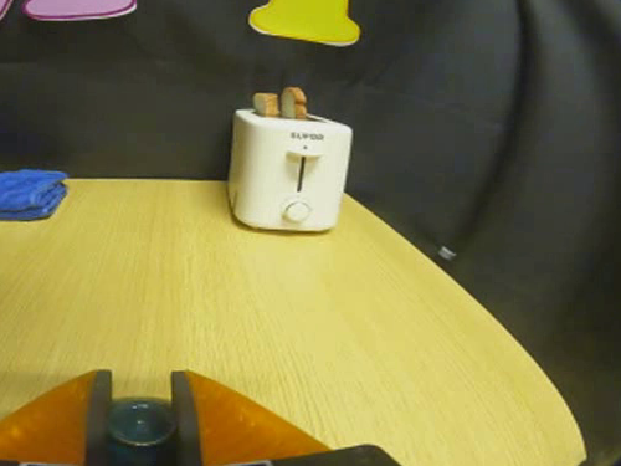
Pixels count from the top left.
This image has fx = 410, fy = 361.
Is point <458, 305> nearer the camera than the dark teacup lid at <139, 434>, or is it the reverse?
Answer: the dark teacup lid at <139, 434>
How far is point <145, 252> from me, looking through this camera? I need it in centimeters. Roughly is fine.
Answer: about 39 centimetres
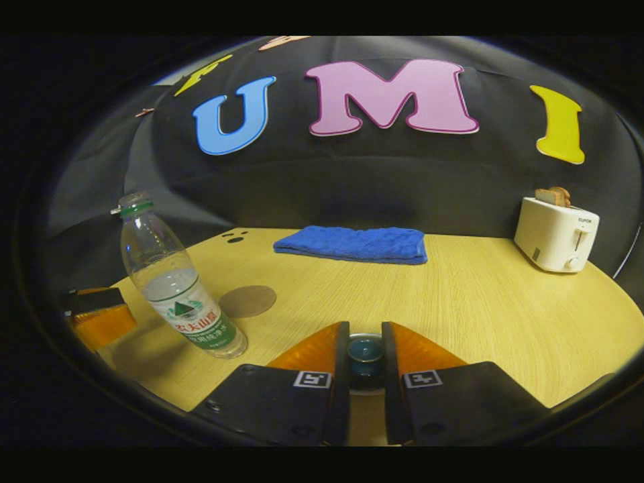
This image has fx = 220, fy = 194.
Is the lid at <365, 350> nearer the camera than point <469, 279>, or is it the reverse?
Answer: the lid at <365, 350>
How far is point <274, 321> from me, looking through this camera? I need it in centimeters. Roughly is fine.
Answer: about 27 centimetres
